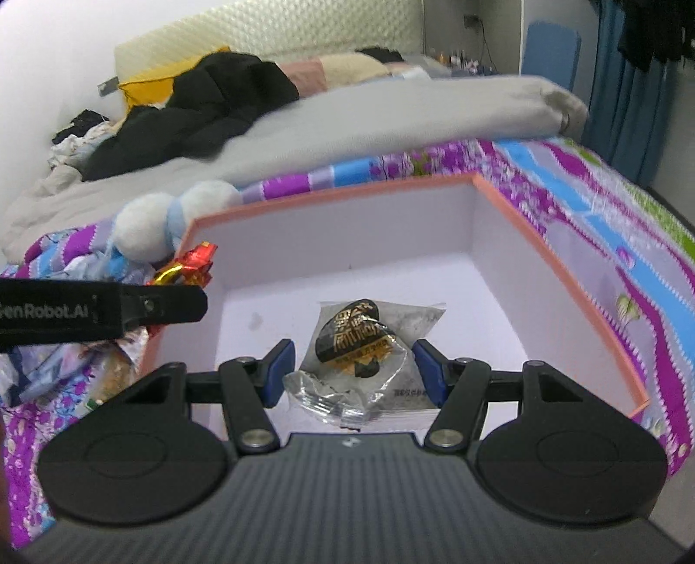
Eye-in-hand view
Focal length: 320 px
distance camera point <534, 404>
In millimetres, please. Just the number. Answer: 63
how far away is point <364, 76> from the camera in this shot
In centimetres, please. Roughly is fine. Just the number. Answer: 98
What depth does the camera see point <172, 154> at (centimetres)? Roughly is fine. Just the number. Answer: 66
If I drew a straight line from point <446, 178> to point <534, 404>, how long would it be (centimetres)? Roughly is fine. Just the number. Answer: 33
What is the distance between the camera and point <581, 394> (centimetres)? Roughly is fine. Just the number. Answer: 6
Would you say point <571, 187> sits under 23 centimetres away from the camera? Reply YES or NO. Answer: NO
